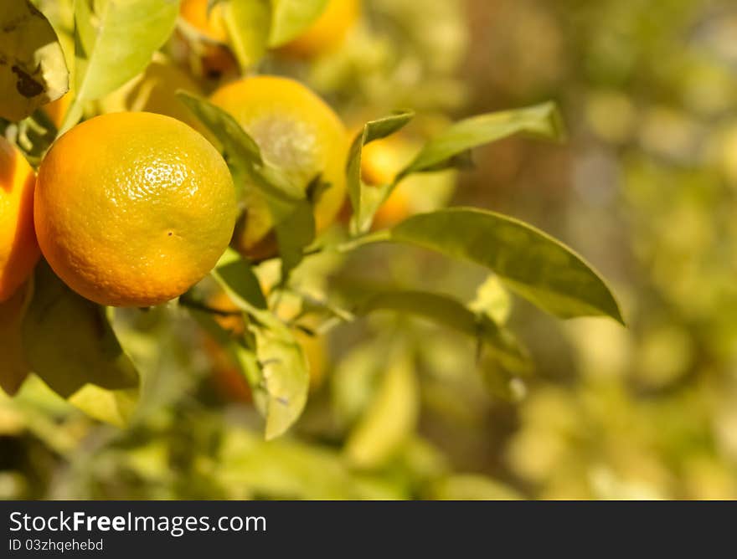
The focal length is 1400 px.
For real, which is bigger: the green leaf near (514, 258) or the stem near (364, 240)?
the green leaf
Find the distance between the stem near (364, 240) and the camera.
0.456 m
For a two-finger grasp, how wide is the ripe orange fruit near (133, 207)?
0.056 m
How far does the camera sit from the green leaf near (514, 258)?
0.441 m
